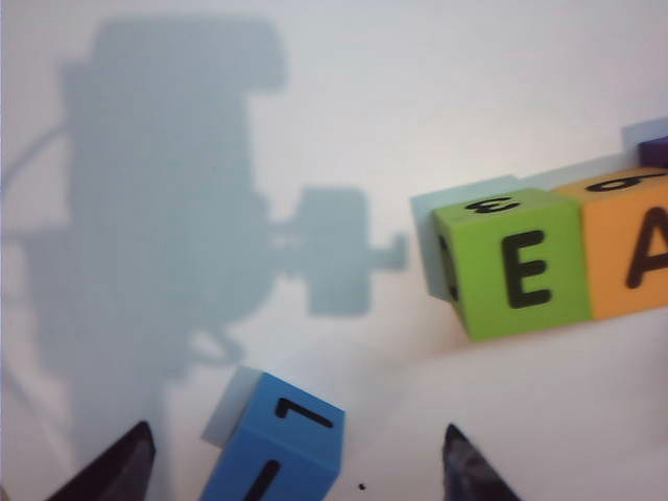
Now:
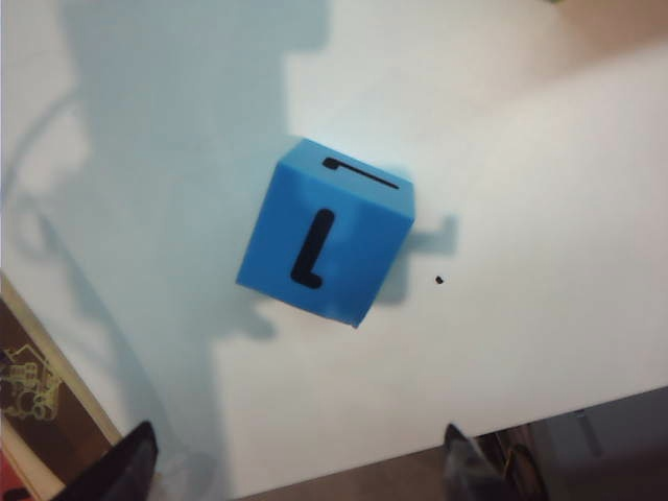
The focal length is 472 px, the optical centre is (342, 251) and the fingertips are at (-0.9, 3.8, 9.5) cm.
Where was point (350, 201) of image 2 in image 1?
[292, 457]
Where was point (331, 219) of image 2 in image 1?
[277, 468]
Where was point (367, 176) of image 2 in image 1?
[309, 417]
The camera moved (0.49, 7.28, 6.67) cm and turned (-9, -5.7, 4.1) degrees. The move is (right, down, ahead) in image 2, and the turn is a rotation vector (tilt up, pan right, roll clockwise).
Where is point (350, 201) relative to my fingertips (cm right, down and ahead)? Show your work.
In image 1: (292, 457)
Lens distortion: small
Without the rotation = (292, 457) rotated by (9, 5.7, -4.1) degrees = (352, 374)
Shift in y = 374 − 201 = 173 px
Pixels from centre = 374 − 251 = 123 px
Depth = (focal length × move down − pixels from centre × move ahead) / shift = (472 × 7.28 − 123 × 6.67) / 173 = (3436.16 − 820.41) / 173 = 2615.75 / 173 = 15.1 cm
Right of the camera = (x − centre x) × depth / focal length = (350 − 342) × 15.1 / 472 = 0.3 cm
Down from the camera = (y − centre y) × depth / focal length = (201 − 251) × 15.1 / 472 = -1.6 cm
Offset = (right, down, depth) − fingertips = (0.3, -1.6, 15.1) − (-0.9, 3.8, 9.5) = (1.2, -5.4, 5.6) cm
Between the fingers? no
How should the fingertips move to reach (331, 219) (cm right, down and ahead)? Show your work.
In image 1: (277, 468)
Lens distortion: small
Without the rotation = (277, 468) rotated by (9, 5.7, -4.1) degrees = (339, 385)
Shift in y = 385 − 219 = 166 px
Pixels from centre = 385 − 251 = 134 px
Depth = (focal length × move down − pixels from centre × move ahead) / shift = (472 × 7.28 − 134 × 6.67) / 166 = (3436.16 − 893.78) / 166 = 2542.38 / 166 = 15.3 cm
Right of the camera = (x − centre x) × depth / focal length = (331 − 342) × 15.3 / 472 = -0.4 cm
Down from the camera = (y − centre y) × depth / focal length = (219 − 251) × 15.3 / 472 = -1.0 cm
Offset = (right, down, depth) − fingertips = (-0.4, -1.0, 15.3) − (-0.9, 3.8, 9.5) = (0.5, -4.8, 5.8) cm
Between the fingers? no
